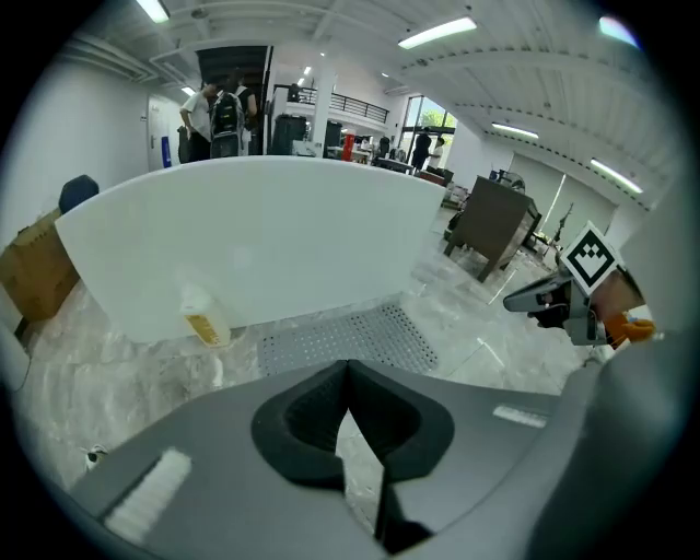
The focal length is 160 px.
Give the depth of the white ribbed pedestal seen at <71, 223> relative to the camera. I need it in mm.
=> no white ribbed pedestal visible
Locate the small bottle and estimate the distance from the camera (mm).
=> <203, 316>, 391 millimeters
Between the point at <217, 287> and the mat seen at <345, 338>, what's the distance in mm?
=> 479
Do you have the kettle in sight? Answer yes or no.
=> no
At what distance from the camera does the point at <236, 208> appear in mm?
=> 335
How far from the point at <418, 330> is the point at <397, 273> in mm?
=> 284
